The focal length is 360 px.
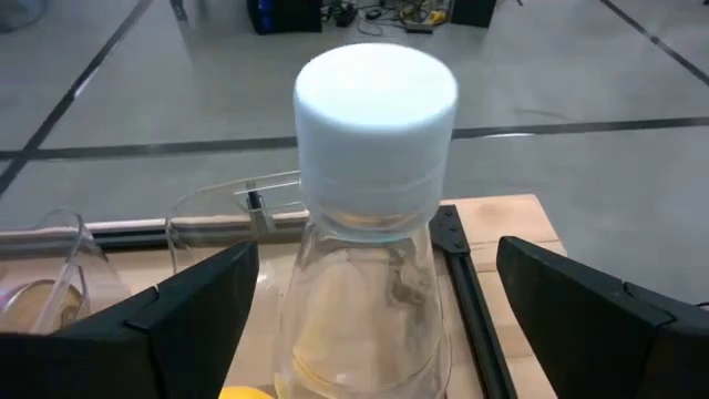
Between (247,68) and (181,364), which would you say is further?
(247,68)

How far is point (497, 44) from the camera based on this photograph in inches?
96.03

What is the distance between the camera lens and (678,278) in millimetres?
1310

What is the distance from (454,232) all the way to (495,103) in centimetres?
186.1

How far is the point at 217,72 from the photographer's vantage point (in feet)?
7.115

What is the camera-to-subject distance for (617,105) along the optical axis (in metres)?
1.998

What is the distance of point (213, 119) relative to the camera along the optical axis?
188.4 cm

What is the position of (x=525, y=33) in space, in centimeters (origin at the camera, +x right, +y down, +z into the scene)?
(123.3, -115.8, 254.5)

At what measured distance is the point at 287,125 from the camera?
6.100ft

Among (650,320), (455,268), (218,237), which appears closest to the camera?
(650,320)

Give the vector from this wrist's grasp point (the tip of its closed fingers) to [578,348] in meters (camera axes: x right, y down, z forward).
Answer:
(0.038, 0.014, -0.032)

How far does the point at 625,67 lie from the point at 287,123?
2.155 meters

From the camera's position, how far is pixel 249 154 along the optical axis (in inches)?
67.32

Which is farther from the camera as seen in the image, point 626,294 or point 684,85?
point 684,85

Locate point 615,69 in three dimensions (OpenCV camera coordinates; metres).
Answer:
(1.658, -0.801, 2.245)

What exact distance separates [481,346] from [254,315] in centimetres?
20.4

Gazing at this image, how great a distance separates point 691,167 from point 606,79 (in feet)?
2.498

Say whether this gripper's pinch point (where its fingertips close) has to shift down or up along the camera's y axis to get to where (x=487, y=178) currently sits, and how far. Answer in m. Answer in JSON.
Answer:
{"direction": "up", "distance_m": 0.098}

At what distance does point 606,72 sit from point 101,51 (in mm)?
3217

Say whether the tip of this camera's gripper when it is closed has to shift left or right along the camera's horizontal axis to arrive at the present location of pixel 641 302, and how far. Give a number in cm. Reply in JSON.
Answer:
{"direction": "right", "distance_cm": 4.4}

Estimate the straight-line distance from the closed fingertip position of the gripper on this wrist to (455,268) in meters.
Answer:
0.260

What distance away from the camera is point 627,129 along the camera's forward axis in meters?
1.868

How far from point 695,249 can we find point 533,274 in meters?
1.843

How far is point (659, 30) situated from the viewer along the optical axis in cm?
256.2

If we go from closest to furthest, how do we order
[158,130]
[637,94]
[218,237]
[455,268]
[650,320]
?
[650,320], [455,268], [218,237], [158,130], [637,94]

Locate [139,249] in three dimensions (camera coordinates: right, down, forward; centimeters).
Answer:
(-22.7, 5.7, 38.0)

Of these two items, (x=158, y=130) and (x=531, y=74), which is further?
(x=531, y=74)
